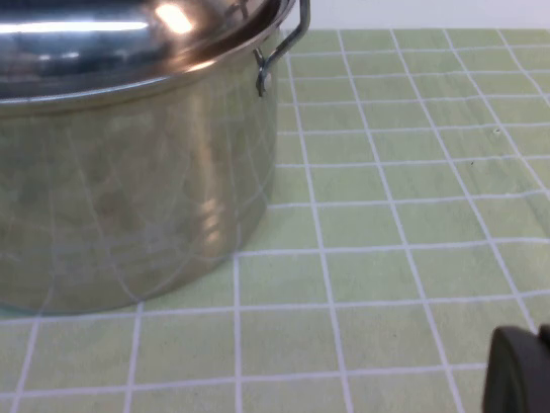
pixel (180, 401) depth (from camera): 27.3 cm
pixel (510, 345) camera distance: 10.5 cm
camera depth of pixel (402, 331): 30.5 cm
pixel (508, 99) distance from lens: 47.4 cm
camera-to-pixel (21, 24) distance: 22.5 cm
